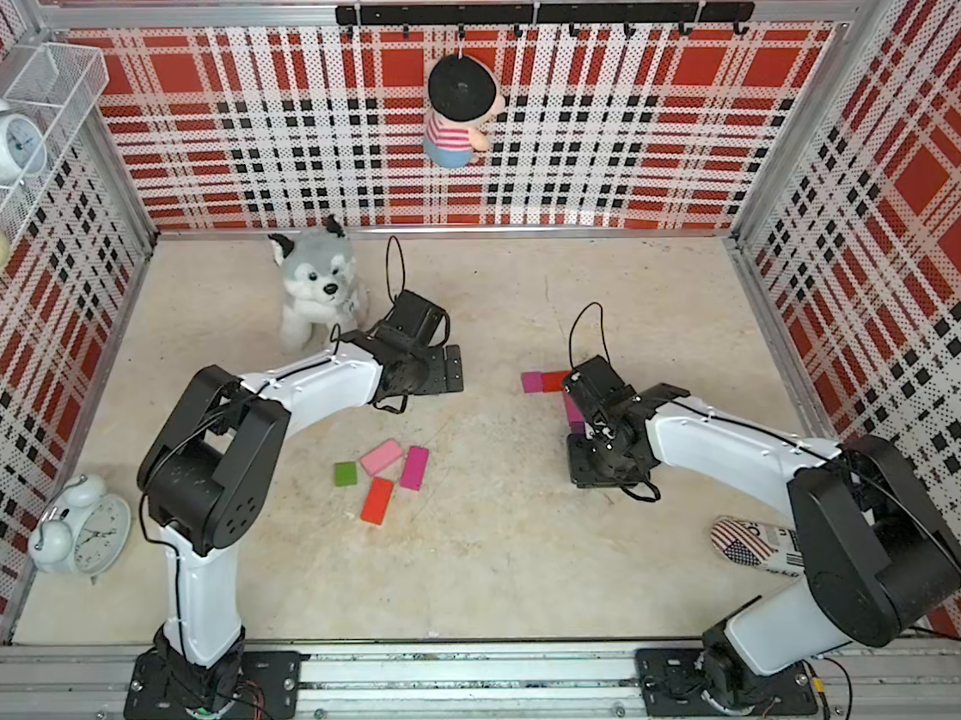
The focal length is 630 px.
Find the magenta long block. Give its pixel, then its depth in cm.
(415, 466), 93.4 cm
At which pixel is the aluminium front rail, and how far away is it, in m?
(579, 718), 0.733 m
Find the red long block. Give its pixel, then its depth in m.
(380, 492), 0.901 m
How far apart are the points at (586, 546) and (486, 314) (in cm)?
41.5
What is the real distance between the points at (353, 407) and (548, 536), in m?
0.38
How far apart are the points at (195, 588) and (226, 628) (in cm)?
10.4
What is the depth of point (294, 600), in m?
0.82
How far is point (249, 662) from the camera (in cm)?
76.3
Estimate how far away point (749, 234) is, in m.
1.25
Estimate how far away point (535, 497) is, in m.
0.91
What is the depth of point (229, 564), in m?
0.59
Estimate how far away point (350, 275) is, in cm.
97.9
